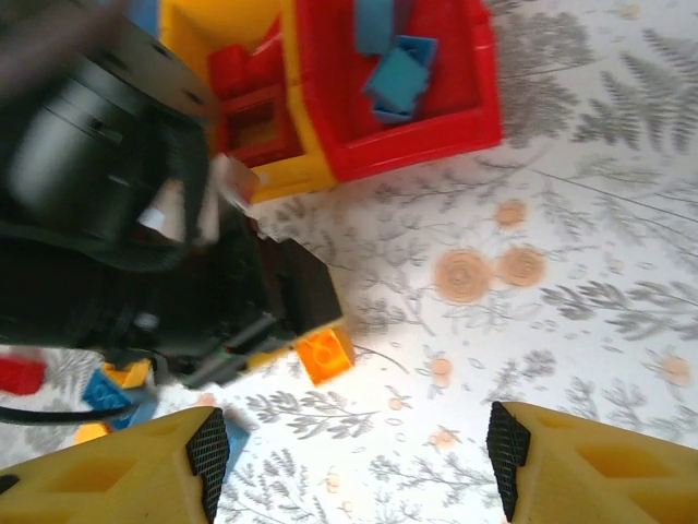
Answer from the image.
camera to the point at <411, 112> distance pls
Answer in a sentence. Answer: The depth is 30.9 cm.
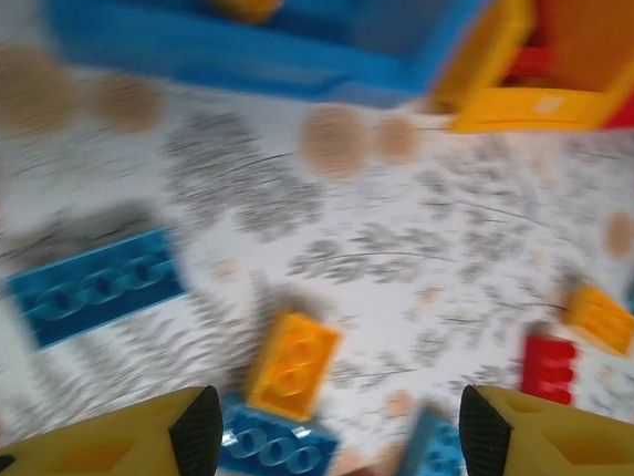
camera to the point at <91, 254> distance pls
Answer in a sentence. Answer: The depth is 17.9 cm.
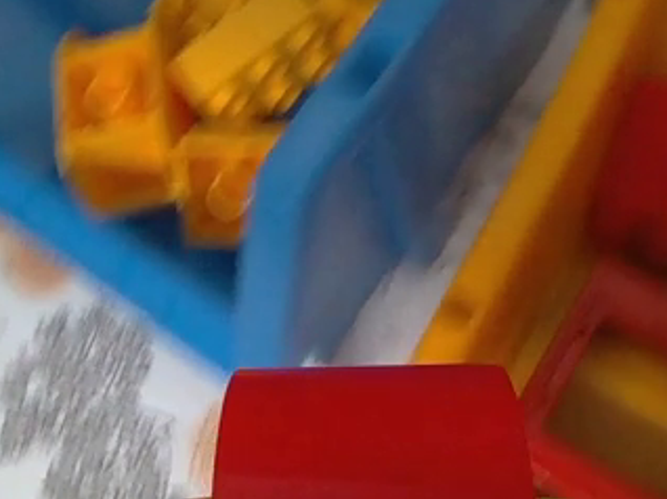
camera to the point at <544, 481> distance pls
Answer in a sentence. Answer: The depth is 19.9 cm.
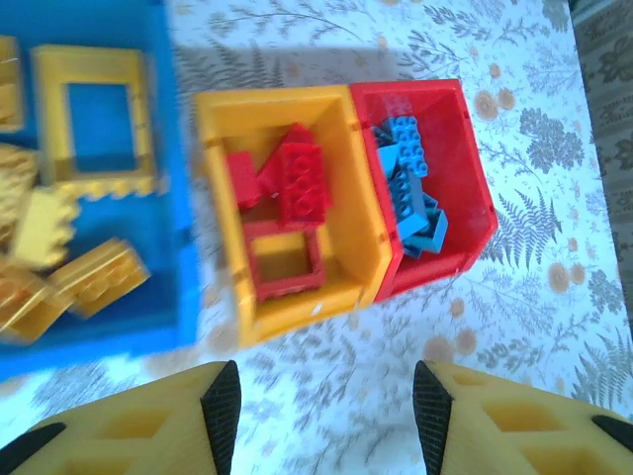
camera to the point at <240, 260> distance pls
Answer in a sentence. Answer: The depth is 24.9 cm.
